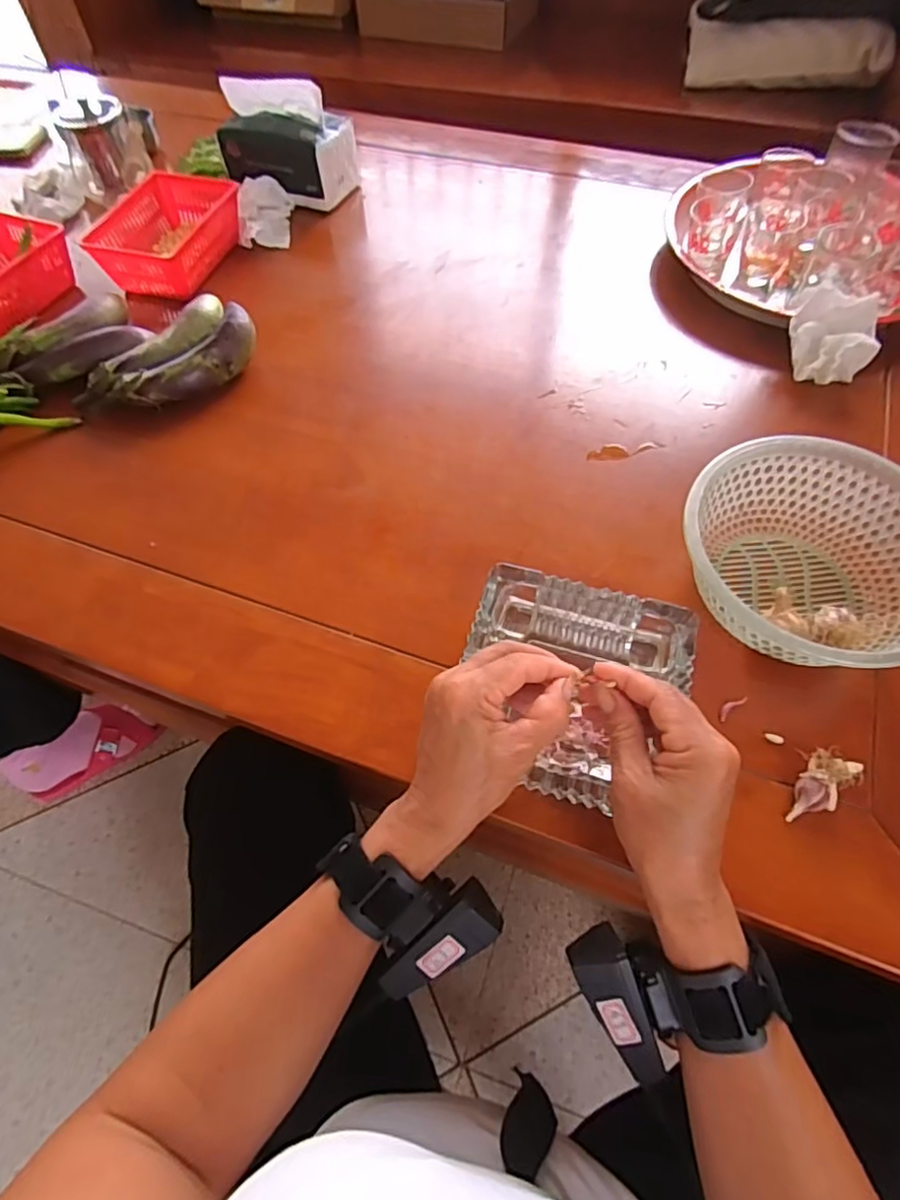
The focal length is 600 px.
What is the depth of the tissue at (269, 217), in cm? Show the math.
Edge pixels: (265, 175), (265, 248)
Actual size ≈ 8.8 cm
Size in the image = 248 − 175 = 73 px
Distance = focal length × actual size / size in the image = 600 × 8.8 / 73 = 72.3 cm
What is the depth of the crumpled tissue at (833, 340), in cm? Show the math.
Edge pixels: (831, 282), (831, 384)
Actual size ≈ 9.5 cm
Size in the image = 384 − 282 = 102 px
Distance = focal length × actual size / size in the image = 600 × 9.5 / 102 = 55.9 cm
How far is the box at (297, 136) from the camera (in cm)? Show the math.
Edge pixels: (217, 142), (356, 142)
Actual size ≈ 17.0 cm
Size in the image = 356 − 217 = 139 px
Distance = focal length × actual size / size in the image = 600 × 17.0 / 139 = 73.4 cm
